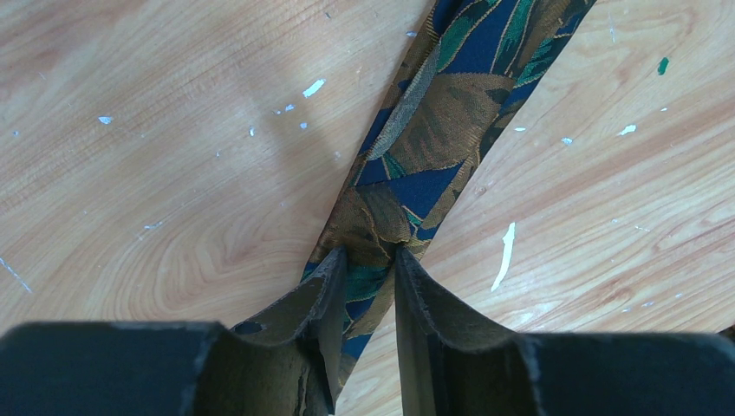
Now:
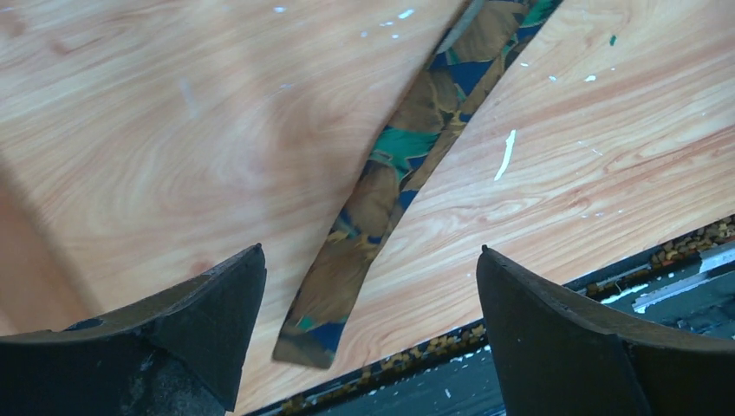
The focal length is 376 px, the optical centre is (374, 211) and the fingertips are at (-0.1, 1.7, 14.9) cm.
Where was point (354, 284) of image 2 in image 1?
out of view
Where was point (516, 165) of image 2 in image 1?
[520, 266]
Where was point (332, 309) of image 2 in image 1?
out of view
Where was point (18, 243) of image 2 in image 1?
out of view
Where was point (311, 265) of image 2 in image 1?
out of view
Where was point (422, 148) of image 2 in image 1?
[367, 287]
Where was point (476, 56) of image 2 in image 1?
[432, 162]
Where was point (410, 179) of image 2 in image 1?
[356, 327]
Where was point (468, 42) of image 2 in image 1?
[416, 142]
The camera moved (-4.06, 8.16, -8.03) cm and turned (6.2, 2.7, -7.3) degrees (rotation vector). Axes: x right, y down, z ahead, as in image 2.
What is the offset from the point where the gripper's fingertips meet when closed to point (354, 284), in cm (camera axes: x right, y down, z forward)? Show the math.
Match in image 1: out of view, so can't triangulate
Estimated depth ≈ 21.4 cm
Right of the camera = (x - centre x) * depth / focal length = (354 - 374) * 21.4 / 376 = -1.1 cm
Down from the camera = (y - centre y) * depth / focal length = (284 - 211) * 21.4 / 376 = 4.2 cm
From the fingertips = (right, down, depth) - fingertips = (-1.1, 4.2, 21.4) - (-0.1, 1.7, 14.9) = (-1.0, 2.5, 6.5) cm
Between the fingers? no
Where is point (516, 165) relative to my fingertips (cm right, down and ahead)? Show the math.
Match in image 1: (520, 266)
Lens distortion: small
With the camera's turn undone = (520, 266) rotated by (-6.2, -2.7, 7.3) degrees = (493, 324)
Disparity in y = 324 - 165 = 159 px
Pixels from centre = 324 - 211 = 113 px
Depth = (focal length * move down - pixels from centre * move ahead) / disparity = (376 * 8.16 - 113 * (-8.03)) / 159 = (3068.16 - (-907.39)) / 159 = 3975.55 / 159 = 25.0 cm
Right of the camera = (x - centre x) * depth / focal length = (516 - 374) * 25.0 / 376 = 9.4 cm
Down from the camera = (y - centre y) * depth / focal length = (165 - 211) * 25.0 / 376 = -3.1 cm
From the fingertips = (right, down, depth) - fingertips = (9.4, -3.1, 25.0) - (-0.1, 1.7, 14.9) = (9.5, -4.8, 10.1) cm
Between the fingers? no
